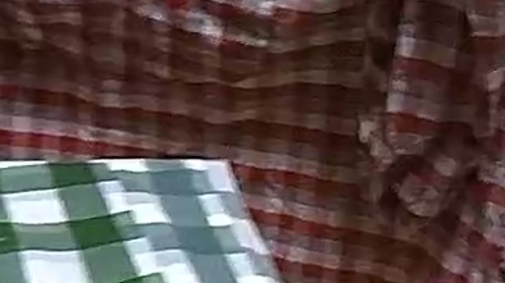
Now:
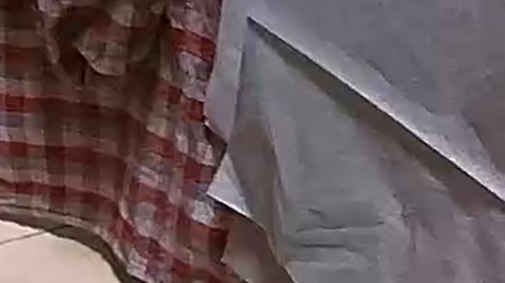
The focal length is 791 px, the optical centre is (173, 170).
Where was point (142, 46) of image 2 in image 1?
[452, 194]
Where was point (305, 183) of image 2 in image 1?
out of view
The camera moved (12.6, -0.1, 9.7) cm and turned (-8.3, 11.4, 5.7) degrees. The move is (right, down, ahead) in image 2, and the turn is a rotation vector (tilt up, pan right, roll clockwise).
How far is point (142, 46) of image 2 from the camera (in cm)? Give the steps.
In image 1: (452, 194)
Lens distortion: too large to triangulate
Depth by eye ≈ 58.1 cm
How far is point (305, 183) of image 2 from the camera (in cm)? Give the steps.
In image 1: out of view, so can't triangulate
Depth by eye ≈ 46.7 cm
